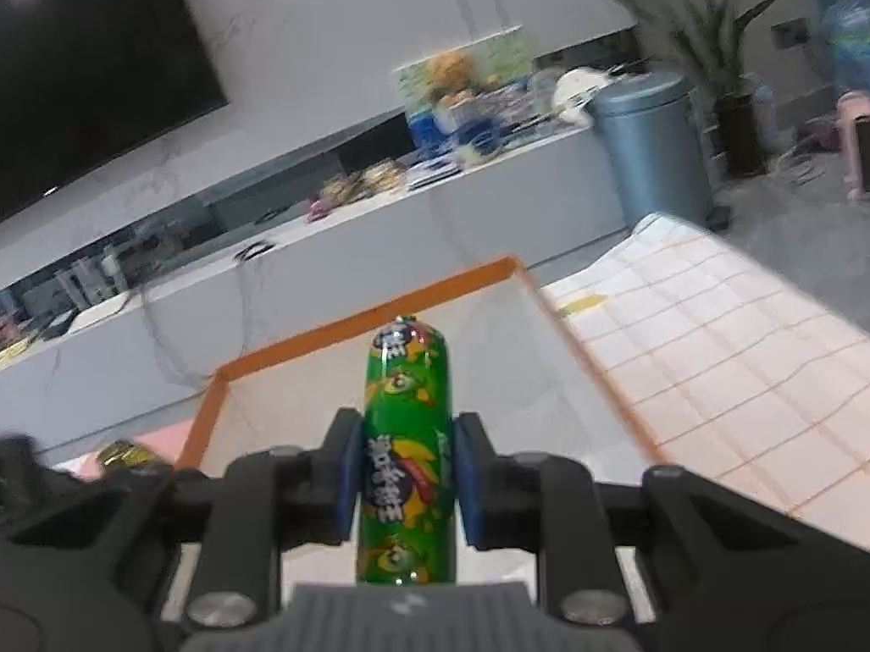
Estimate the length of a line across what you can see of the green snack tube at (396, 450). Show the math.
True size: about 1.6 cm
Opposite edges: (364, 450), (451, 450)
Size in the image = 451 - 364 = 87 px
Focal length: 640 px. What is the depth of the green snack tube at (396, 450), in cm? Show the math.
Depth = focal length * true size / size in the image = 640 * 1.6 / 87 = 11.8 cm
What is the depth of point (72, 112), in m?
1.613
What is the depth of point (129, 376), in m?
1.697
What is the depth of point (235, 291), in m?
1.644
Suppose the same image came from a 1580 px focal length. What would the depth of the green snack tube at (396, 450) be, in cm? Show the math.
Depth = focal length * true size / size in the image = 1580 * 1.6 / 87 = 29.1 cm
